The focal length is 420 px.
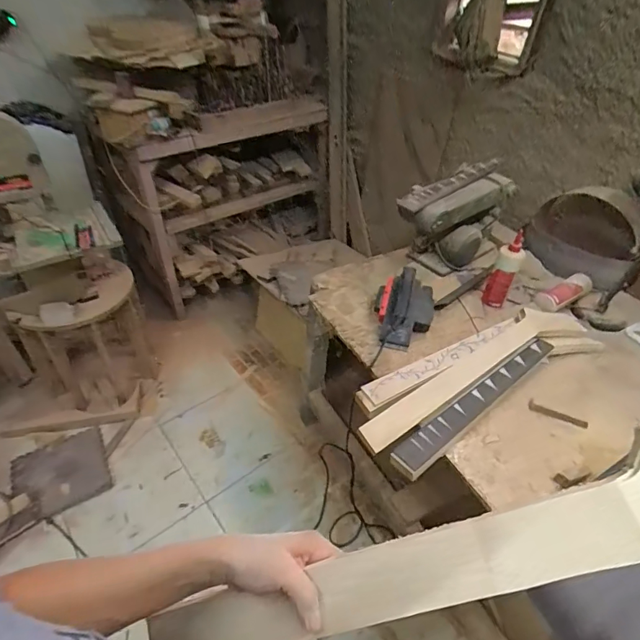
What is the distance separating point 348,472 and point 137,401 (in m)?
0.859

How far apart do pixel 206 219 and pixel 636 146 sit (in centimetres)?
158.9

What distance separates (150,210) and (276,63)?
2.727 ft

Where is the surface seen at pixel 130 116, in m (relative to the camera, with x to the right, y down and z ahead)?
(-0.595, -0.639, 1.318)

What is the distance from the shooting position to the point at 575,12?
1.218m

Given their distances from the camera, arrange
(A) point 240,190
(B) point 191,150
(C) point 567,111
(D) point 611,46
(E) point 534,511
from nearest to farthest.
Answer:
(E) point 534,511 < (D) point 611,46 < (C) point 567,111 < (B) point 191,150 < (A) point 240,190

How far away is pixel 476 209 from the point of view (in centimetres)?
120.1

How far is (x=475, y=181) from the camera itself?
1.240 meters

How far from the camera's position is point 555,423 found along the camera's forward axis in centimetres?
93.0

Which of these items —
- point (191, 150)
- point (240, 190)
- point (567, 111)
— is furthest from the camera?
point (240, 190)

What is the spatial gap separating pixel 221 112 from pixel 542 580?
1.735 metres

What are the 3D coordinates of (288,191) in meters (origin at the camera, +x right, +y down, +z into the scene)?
(-0.162, -0.666, 2.174)

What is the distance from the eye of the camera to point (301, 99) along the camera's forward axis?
195.9 centimetres

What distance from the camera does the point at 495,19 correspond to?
136.3cm

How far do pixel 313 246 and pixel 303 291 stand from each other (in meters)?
0.494

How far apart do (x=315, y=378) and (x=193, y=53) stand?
1167 mm

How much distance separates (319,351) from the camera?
1459 mm

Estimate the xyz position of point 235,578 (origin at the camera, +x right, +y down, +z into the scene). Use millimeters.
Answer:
(-79, 243, 394)

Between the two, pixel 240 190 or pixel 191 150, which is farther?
pixel 240 190

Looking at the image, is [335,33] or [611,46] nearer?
[611,46]

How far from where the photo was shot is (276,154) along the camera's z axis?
2.019m

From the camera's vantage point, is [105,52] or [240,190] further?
[240,190]

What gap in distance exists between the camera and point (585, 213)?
135.6cm
